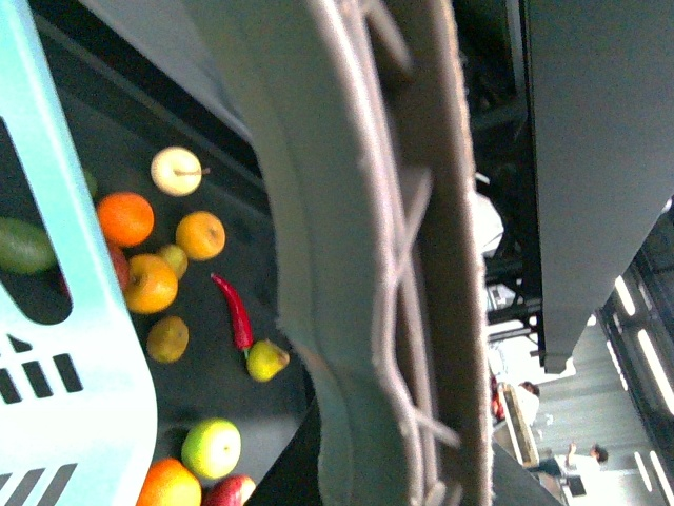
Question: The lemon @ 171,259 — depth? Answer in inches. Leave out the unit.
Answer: 23.1

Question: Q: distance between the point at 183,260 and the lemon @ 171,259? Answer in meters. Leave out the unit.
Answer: 0.031

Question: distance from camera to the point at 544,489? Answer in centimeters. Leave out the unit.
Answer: 6.4

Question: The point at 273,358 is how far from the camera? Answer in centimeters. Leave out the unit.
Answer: 72.6

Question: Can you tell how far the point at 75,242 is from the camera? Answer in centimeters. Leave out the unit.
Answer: 18.5

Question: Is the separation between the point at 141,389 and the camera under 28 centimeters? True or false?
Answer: True.

